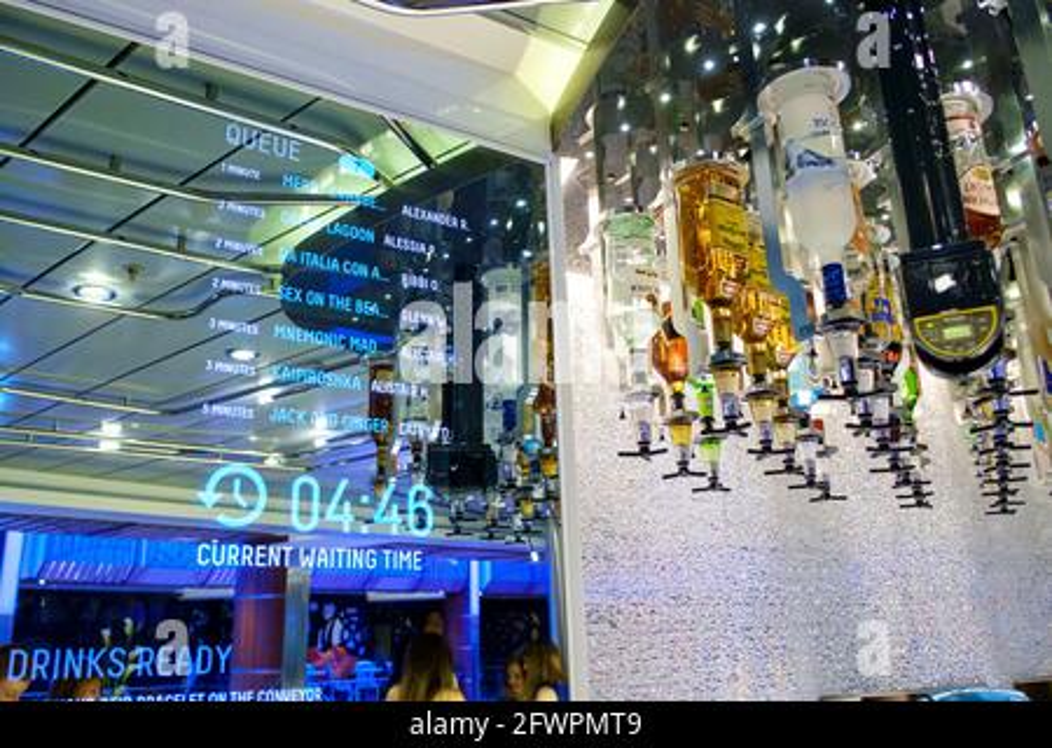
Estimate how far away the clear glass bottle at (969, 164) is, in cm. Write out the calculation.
Edges: (961, 82), (993, 246)
Actual size ~ 30.6 cm
Size in pixels = sqrt((993 - 961)**2 + (246 - 82)**2) = 167 px
Focal length ~ 860 px
Depth = focal length * actual size / size in pixels = 860 * 30.6 / 167 = 157.6 cm
